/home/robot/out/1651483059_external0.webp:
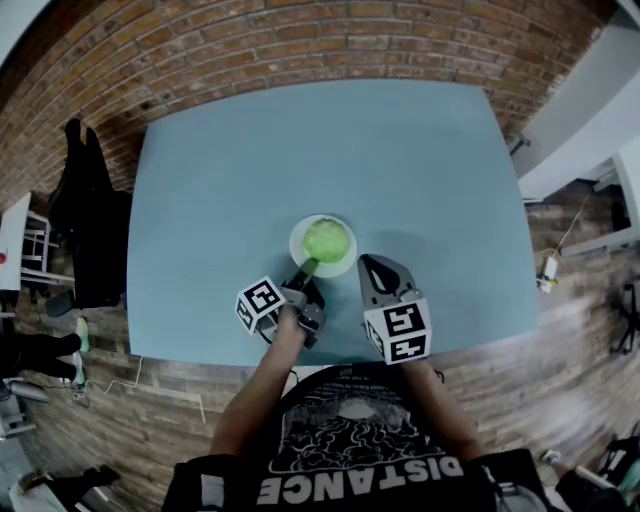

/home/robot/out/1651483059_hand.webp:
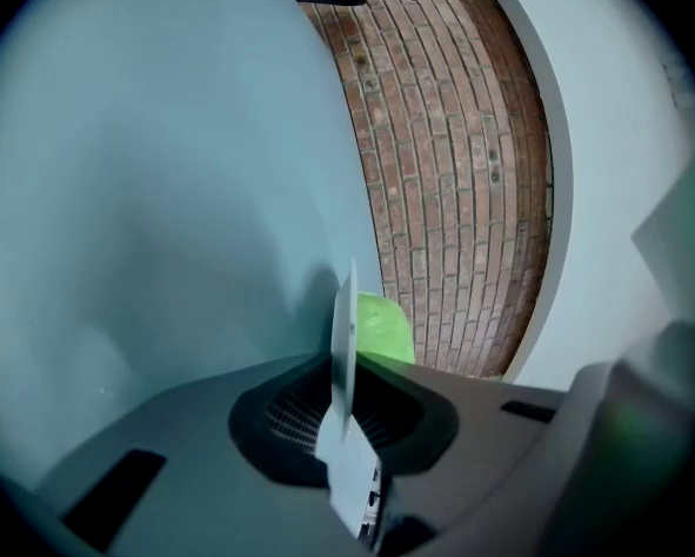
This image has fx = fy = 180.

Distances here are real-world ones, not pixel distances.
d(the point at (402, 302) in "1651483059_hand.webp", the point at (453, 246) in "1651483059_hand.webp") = 0.295 metres
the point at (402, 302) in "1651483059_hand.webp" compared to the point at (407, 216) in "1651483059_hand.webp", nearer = The point at (407, 216) in "1651483059_hand.webp"
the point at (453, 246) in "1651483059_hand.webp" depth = 0.569 metres
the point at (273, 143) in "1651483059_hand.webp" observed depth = 0.111 metres
